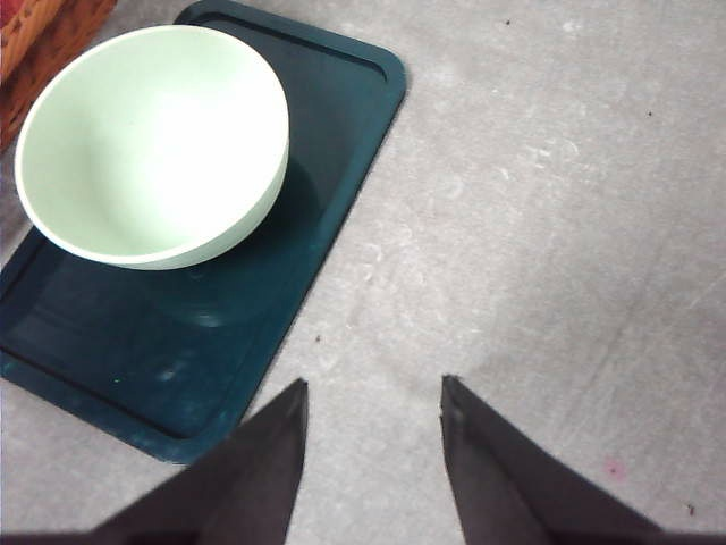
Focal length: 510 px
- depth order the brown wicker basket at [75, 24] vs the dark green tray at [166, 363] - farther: The brown wicker basket
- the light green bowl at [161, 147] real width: 0.13 m
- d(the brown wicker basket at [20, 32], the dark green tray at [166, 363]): 0.19 m
